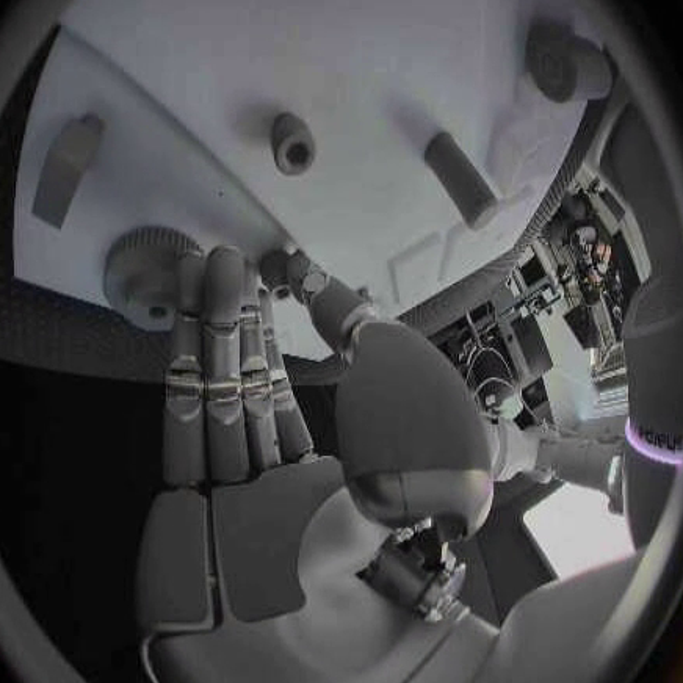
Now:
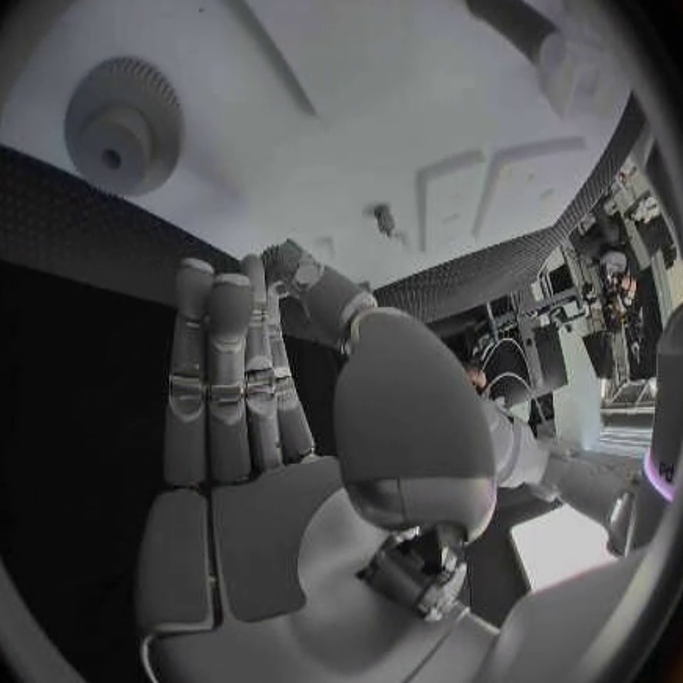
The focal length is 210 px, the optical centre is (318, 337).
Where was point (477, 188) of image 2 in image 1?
[437, 255]
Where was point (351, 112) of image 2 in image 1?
[336, 245]
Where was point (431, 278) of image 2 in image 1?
[408, 316]
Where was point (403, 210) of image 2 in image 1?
[378, 284]
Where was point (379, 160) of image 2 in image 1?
[357, 262]
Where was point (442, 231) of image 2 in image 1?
[412, 288]
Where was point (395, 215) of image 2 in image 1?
[372, 289]
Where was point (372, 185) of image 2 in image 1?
[352, 277]
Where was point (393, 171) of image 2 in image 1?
[369, 265]
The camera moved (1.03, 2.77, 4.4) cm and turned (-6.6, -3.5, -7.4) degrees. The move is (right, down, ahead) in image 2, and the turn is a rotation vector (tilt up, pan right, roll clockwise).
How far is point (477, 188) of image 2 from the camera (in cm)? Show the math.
Match in image 1: (437, 255)
Lens distortion: too large to triangulate
Depth ≈ 12.9 cm
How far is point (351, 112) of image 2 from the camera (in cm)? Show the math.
Match in image 1: (336, 245)
Lens distortion: too large to triangulate
Depth ≈ 7.8 cm
